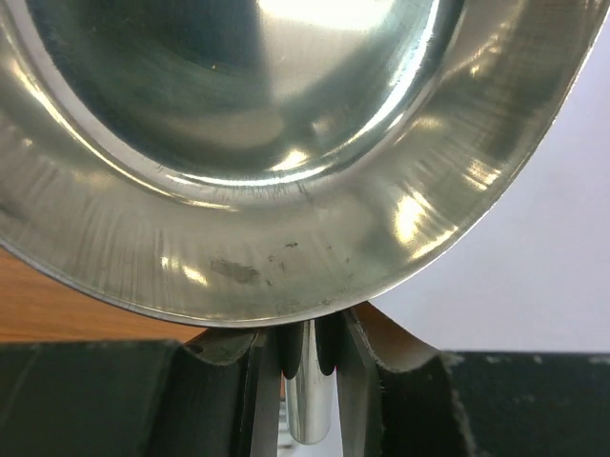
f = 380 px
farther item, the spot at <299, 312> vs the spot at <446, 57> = the spot at <446, 57>
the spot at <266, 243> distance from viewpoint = 11 centimeters
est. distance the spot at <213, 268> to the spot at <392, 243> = 5 centimeters
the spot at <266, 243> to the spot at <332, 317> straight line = 3 centimeters
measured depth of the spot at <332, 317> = 11 centimeters
